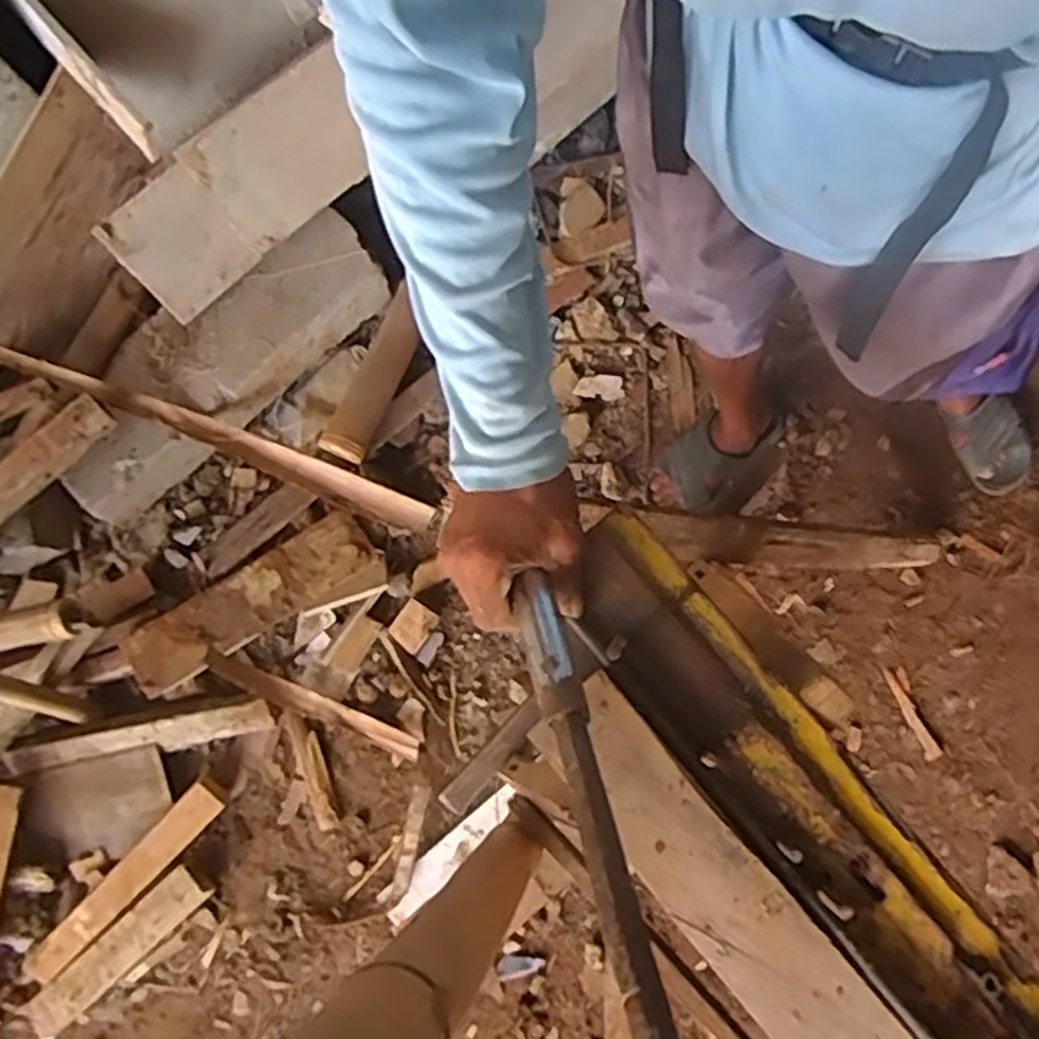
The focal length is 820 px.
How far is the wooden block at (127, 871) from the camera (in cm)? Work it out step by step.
Edges: (217, 788), (30, 981)
Actual size ≈ 39.6 cm
Size in the image = √((217 − 30)² + (981 − 788)²) = 269 px
Depth = focal length × actual size ÷ size in the image = 820 × 39.6 ÷ 269 = 120.7 cm
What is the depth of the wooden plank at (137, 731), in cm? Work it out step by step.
Edges: (4, 767), (267, 703)
Actual size ≈ 40.9 cm
Size in the image = √((267 − 4)² + (767 − 703)²) = 271 px
Depth = focal length × actual size ÷ size in the image = 820 × 40.9 ÷ 271 = 123.8 cm
